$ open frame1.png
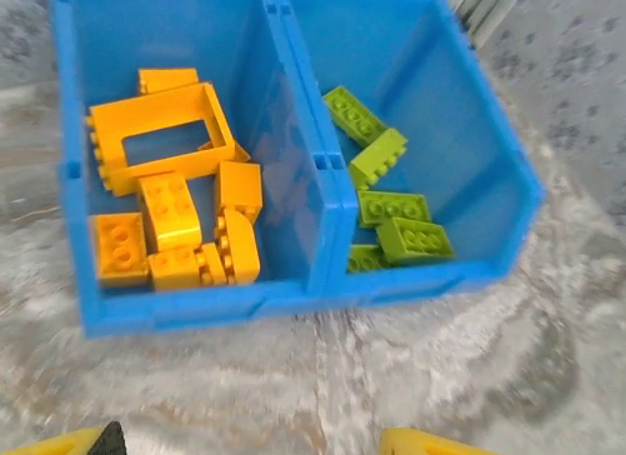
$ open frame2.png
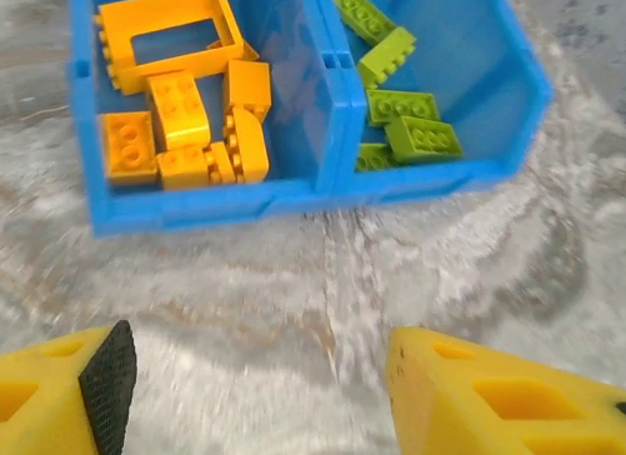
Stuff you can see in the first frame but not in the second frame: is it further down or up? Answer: up
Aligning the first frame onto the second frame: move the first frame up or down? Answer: up
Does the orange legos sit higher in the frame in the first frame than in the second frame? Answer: no
